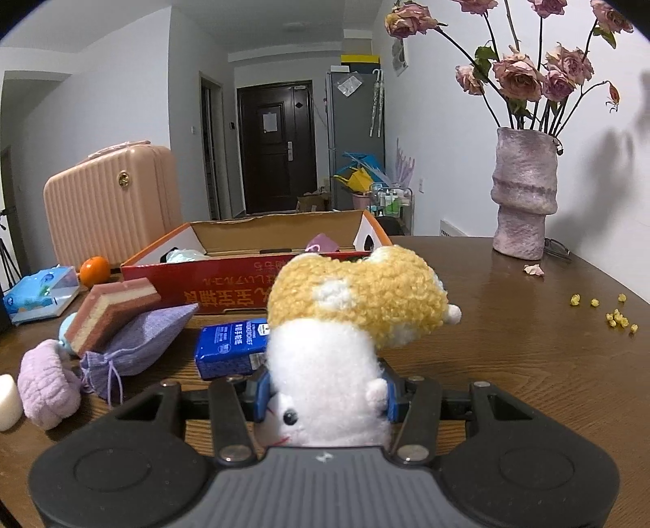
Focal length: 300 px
I need to know which is nearer the camera, the yellow-and-white plush toy at 349,325 or the open orange-red cardboard box at 228,280.
the yellow-and-white plush toy

Which of the blue packet at 232,349 and the spot at pixel 99,479 is at the front, depth-wise?
the spot at pixel 99,479

What's the depth of the lilac drawstring pouch at 142,341 in this frame, in centimeters?
22.6 cm

What's the 3D distance the pink layered sponge at 114,313 to the blue packet at 232,349, in centimeters?
10.9 cm

am i right that the pink layered sponge at 114,313 is further from camera than the spot at pixel 460,397
Write 1 for yes and 0 for no.
1

Is the spot at pixel 245,410 or is the spot at pixel 94,276 the farther one from the camera?
the spot at pixel 94,276

